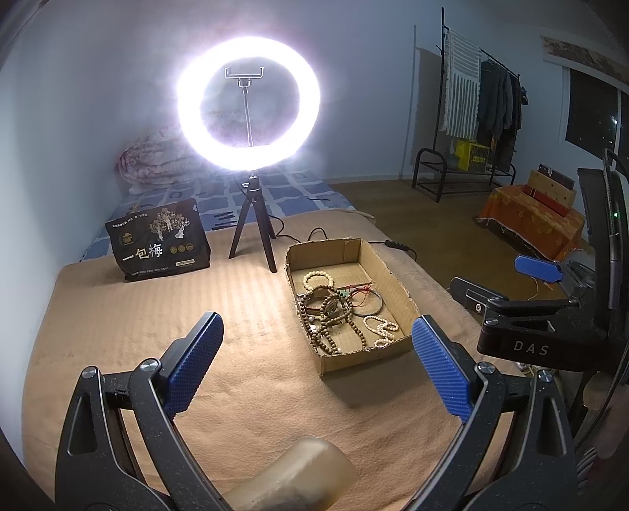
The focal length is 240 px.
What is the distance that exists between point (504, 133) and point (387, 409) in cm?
258.7

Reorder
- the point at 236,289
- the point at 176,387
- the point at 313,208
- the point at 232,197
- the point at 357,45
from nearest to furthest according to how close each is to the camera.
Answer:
1. the point at 176,387
2. the point at 236,289
3. the point at 313,208
4. the point at 232,197
5. the point at 357,45

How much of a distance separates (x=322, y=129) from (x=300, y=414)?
1.842 m

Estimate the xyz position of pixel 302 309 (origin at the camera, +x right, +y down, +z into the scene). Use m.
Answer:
(-0.022, 0.104, 0.403)

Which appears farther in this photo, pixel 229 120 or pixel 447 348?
pixel 229 120

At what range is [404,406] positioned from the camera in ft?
0.887

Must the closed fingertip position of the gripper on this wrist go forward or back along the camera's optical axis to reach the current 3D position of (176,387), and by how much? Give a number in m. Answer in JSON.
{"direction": "back", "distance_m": 0.064}

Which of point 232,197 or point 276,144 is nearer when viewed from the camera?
point 276,144

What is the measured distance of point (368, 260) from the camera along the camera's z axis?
1.626 feet

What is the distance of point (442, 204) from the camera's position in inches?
67.91

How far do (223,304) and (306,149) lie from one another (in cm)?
159.6

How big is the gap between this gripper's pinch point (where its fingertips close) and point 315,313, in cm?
28.6

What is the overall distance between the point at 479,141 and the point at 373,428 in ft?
8.393

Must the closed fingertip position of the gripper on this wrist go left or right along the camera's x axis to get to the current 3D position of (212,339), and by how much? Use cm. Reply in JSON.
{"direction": "left", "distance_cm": 4.8}

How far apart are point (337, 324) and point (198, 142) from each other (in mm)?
416

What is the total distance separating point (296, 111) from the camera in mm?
398

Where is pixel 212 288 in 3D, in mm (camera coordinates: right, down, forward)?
(-212, 84, 464)

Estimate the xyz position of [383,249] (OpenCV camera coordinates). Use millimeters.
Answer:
(174, 4, 597)

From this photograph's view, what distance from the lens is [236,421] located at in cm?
24.8

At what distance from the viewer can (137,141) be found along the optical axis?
0.838 meters

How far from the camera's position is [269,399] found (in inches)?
11.08

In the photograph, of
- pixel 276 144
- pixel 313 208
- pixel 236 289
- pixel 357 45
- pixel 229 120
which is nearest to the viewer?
pixel 276 144

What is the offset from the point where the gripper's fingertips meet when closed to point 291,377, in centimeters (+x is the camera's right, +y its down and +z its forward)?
(-3.5, 15.4, 18.4)

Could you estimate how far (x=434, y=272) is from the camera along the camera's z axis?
1041mm

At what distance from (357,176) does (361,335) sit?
1872 mm

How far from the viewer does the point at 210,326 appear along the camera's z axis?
0.334 ft

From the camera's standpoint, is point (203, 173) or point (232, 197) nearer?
point (232, 197)
